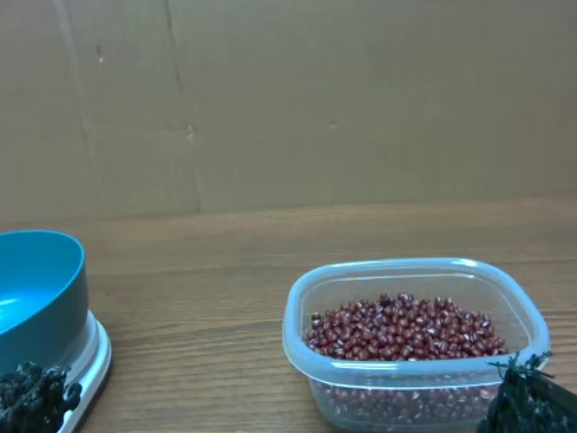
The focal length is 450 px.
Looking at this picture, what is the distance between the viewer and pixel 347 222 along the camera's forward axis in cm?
58.3

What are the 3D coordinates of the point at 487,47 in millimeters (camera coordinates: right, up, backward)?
(240, 203, -545)

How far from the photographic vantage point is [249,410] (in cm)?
31.9

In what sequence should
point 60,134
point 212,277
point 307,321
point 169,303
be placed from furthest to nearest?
point 60,134 → point 212,277 → point 169,303 → point 307,321

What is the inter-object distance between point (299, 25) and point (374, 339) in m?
0.402

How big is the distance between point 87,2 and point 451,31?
17.47 inches

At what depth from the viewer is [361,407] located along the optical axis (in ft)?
0.886

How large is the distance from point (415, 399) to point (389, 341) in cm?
4.5

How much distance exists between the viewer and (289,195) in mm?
636

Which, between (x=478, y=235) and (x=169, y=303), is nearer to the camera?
(x=169, y=303)

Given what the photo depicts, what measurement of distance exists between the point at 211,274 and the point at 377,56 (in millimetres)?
332

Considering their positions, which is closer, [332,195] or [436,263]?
[436,263]

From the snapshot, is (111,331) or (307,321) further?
(111,331)

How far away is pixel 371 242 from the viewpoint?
1.731 feet

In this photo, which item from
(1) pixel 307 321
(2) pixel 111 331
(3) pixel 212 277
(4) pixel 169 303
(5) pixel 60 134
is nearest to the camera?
(1) pixel 307 321

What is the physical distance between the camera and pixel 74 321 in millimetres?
309

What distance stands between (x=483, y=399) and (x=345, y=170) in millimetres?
399

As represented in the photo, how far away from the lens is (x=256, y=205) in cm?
64.4

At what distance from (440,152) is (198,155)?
1.073 feet

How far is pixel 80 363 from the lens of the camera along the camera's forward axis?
0.325 metres

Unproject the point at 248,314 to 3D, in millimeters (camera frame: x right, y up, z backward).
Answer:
(-38, -92, -420)

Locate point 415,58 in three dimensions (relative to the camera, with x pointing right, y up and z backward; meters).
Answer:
(0.156, 0.194, -0.555)

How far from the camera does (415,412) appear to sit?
0.268 meters
